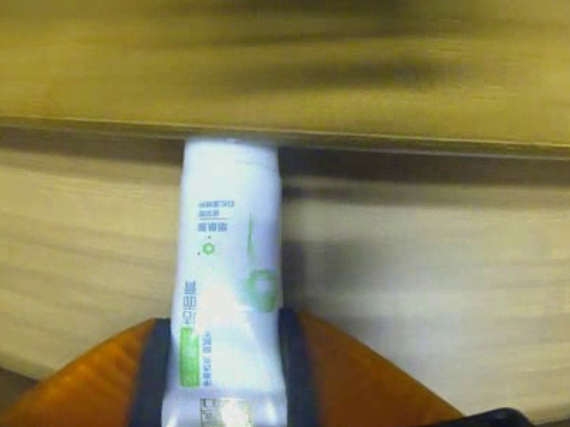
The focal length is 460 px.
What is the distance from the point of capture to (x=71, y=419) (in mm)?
82

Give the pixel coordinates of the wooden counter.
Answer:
(297, 21)

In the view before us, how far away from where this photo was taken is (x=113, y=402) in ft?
0.30

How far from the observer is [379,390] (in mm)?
100

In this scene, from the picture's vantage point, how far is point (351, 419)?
0.291 ft

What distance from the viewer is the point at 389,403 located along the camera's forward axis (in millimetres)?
94

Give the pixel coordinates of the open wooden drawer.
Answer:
(16,248)

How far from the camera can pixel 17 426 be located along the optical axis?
76 mm
